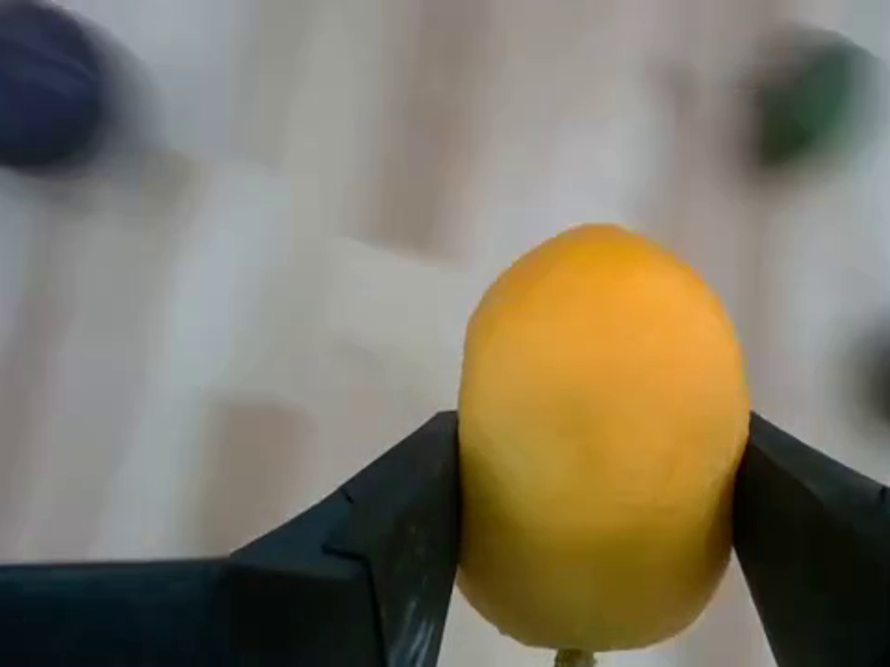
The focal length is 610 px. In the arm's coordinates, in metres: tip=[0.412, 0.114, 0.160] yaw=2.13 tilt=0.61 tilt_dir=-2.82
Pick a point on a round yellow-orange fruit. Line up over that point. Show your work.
Round yellow-orange fruit: at (603, 436)
Spot straight below the gripper: (595, 439)
Error right in the picture ≈ -0.005 m
Error up in the picture ≈ 0.000 m
Picture right, in the arm's axes = (cos(yaw), sin(yaw)) = (cos(2.13), sin(2.13)) = (-0.531, 0.848)
Picture up, in the arm's axes = (-sin(yaw), cos(yaw)) = (-0.848, -0.531)
Move = error right × picture right + error up × picture up = -0.005 × (-0.531, 0.848) + 0.000 × (-0.848, -0.531) = (0.003, -0.004) m
Target = tip + move = (0.412, 0.114) + (0.003, -0.004) = (0.415, 0.110) m
Distance to move = √(0.003² + (-0.004)²) = 0.005 m
Lined up before moving (within 0.02 m)? 0.005 < 0.02, so yes
